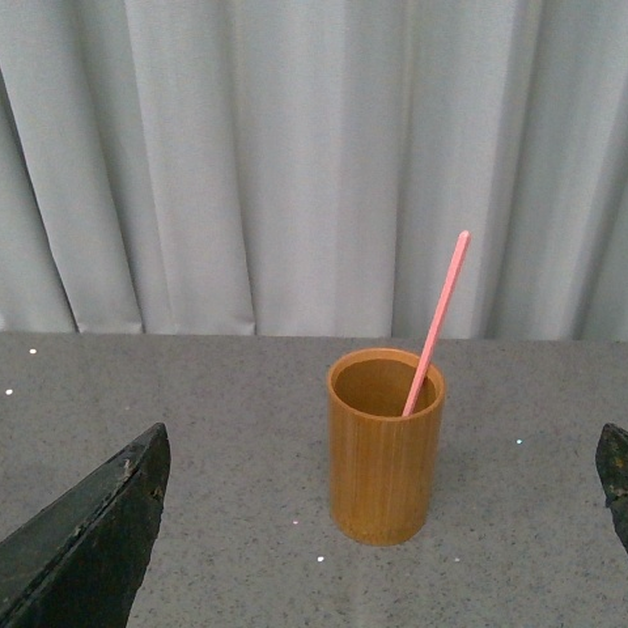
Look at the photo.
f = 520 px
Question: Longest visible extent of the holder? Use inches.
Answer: 6 in or so.

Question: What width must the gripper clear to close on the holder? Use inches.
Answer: Best guess: 3 in.

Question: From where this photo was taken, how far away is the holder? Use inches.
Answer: The holder sits about 14 in away.

